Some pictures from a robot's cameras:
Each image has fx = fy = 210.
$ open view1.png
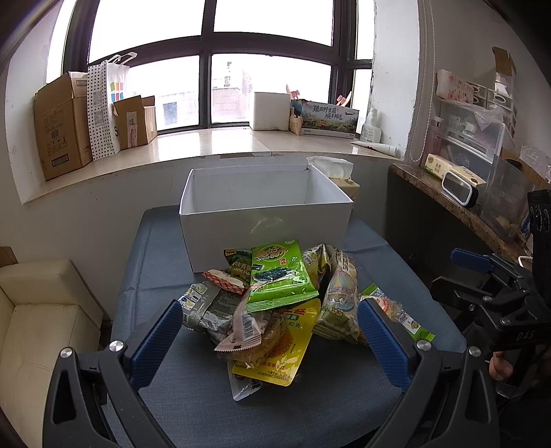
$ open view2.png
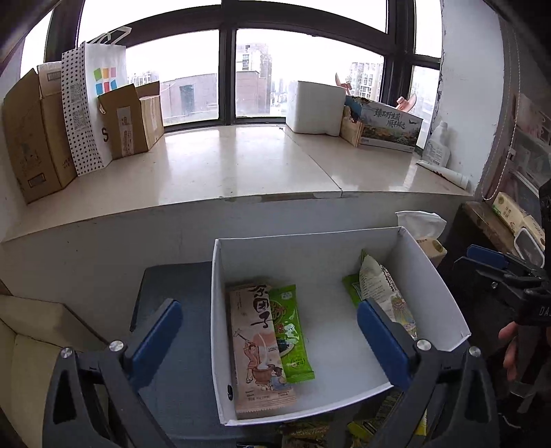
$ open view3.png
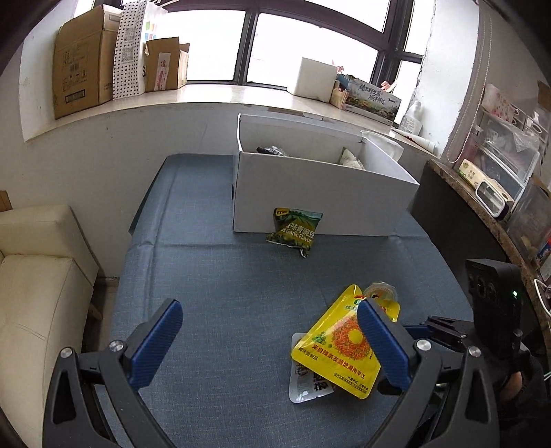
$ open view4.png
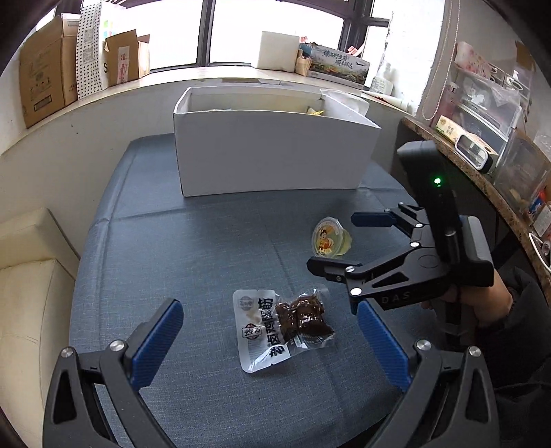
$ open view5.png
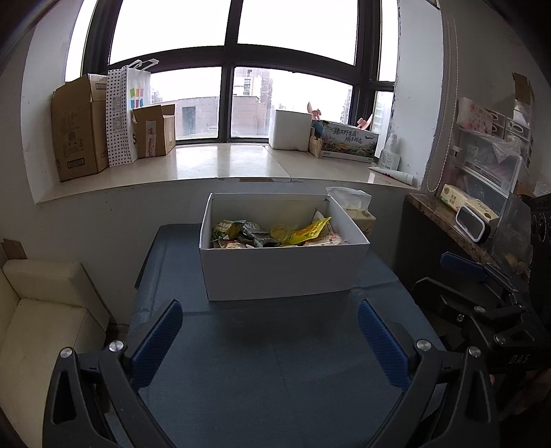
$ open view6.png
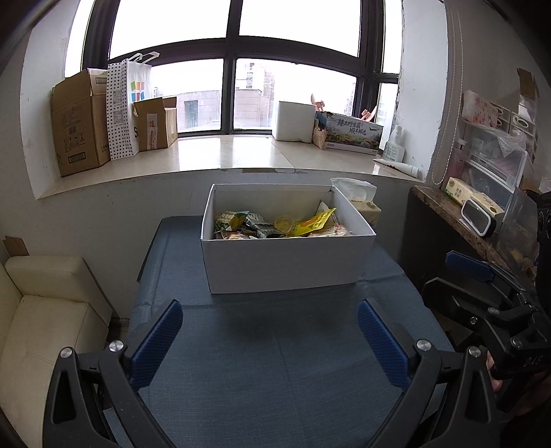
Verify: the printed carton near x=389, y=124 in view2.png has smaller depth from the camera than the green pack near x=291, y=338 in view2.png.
No
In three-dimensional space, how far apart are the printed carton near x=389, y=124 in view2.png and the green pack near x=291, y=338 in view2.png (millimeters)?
707 mm
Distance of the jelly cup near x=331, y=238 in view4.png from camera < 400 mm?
Yes
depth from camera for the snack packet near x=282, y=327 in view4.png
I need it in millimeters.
168 mm
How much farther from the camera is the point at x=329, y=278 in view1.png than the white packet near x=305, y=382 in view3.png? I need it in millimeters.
130 mm
